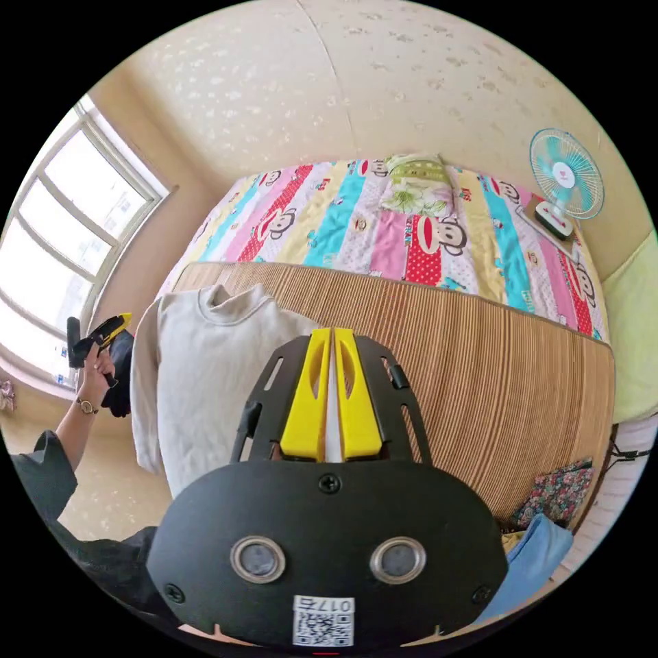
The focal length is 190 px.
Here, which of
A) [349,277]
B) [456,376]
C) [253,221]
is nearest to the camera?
[456,376]

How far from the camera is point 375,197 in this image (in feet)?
2.150

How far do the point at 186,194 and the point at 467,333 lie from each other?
2125mm

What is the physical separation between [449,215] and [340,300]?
1.709ft

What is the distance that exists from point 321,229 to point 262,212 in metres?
0.430

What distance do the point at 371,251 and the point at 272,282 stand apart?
0.353m

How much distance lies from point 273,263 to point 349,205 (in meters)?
0.396

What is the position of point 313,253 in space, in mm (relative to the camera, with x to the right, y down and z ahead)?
(-47, -291, 636)

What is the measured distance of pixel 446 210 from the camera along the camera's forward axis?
1.743 ft

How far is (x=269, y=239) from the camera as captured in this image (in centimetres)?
74.1

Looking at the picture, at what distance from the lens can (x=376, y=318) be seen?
487 mm

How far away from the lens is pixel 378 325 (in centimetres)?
48.1

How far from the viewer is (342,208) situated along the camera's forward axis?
26.92 inches

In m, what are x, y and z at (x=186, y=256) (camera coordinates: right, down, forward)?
(-0.895, -0.508, 0.969)

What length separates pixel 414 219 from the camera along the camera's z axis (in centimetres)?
56.3

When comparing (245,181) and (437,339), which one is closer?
(437,339)

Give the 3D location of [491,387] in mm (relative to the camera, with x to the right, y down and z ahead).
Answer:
(383, 119, 341)

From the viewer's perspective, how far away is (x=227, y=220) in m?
0.950

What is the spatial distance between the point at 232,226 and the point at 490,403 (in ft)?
4.332

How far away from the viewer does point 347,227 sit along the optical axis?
637 mm

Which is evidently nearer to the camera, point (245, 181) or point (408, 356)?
point (408, 356)

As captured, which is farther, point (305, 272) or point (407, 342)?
point (305, 272)

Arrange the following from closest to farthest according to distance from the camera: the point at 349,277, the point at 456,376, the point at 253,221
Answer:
the point at 456,376 < the point at 349,277 < the point at 253,221
